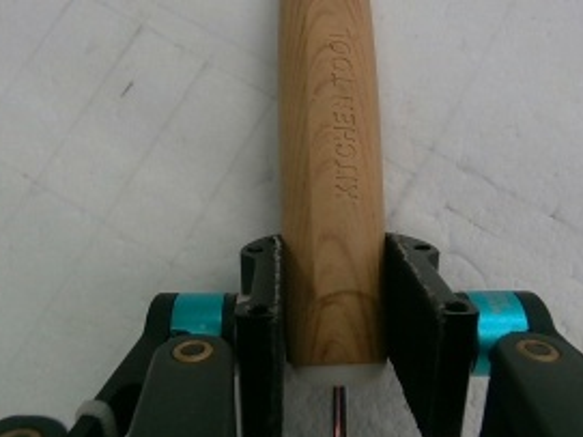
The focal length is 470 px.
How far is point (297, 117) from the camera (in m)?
0.088
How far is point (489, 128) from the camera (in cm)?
11.4
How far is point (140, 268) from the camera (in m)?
0.110
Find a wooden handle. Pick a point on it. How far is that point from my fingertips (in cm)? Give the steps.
Where the fingertips would meet: at (323, 285), depth ~ 11.2 cm
Wooden handle: at (328, 82), depth ~ 8.7 cm
Forward = object depth - fingertip depth = 8.7 - 11.2 = -2.5 cm
Right of the fingertips ~ -0.1 cm
Down from the fingertips ~ -3.9 cm
Distance = sqrt(forward**2 + right**2 + down**2) = sqrt((-2.5)**2 + (-0.1)**2 + (-3.9)**2) = 4.6 cm
